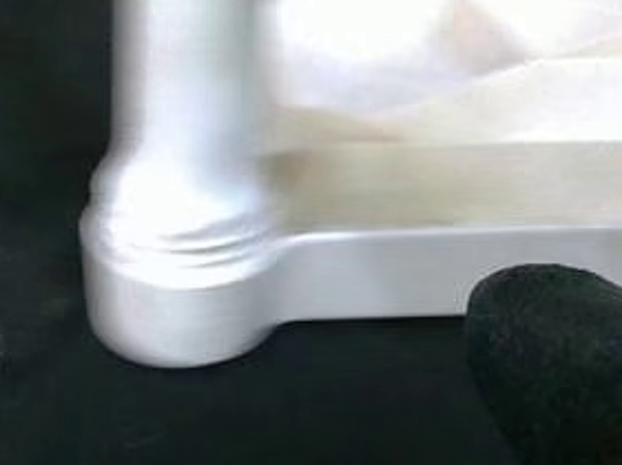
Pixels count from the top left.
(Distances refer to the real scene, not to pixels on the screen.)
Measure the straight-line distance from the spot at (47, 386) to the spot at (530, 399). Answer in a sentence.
Between the spot at (47, 386) and the spot at (530, 399), the distance is 207 millimetres.
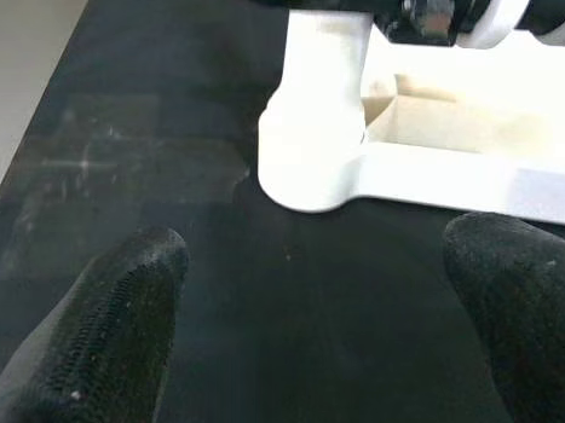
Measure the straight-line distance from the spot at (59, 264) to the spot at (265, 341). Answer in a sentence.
Between the spot at (59, 264) and the spot at (265, 341), the distance is 102 millimetres.
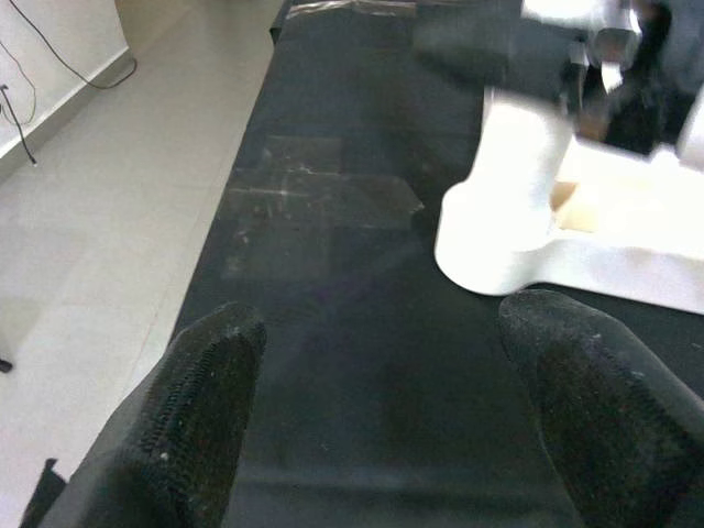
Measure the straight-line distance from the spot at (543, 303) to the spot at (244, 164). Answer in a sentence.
Between the spot at (543, 303) and the spot at (244, 164), the distance is 286 millimetres.
